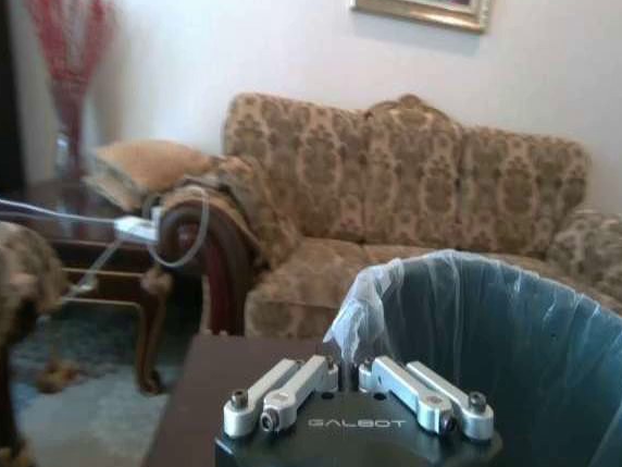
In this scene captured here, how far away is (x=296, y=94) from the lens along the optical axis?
2108mm

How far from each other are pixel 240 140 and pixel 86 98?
977 millimetres

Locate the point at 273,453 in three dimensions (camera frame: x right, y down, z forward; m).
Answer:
(-0.013, 0.056, 0.121)

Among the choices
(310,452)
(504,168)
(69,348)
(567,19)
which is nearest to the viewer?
(310,452)

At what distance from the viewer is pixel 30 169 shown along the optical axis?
210.9cm

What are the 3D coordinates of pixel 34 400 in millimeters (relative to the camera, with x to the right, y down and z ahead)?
(-1074, 486, 1411)

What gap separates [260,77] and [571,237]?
1883 mm

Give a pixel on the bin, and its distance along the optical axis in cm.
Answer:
(518, 351), 26.0 cm

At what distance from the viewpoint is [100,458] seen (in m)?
1.225

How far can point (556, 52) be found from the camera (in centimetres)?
213.6

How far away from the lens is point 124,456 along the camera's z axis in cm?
123.8

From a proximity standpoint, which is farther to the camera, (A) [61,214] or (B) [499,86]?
(B) [499,86]

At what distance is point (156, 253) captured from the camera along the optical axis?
130.1 centimetres

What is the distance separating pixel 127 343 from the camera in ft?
5.697

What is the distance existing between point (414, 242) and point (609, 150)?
1.542 m

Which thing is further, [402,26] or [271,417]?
[402,26]

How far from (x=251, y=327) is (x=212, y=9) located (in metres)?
1.430

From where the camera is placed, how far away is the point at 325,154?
186.6 centimetres
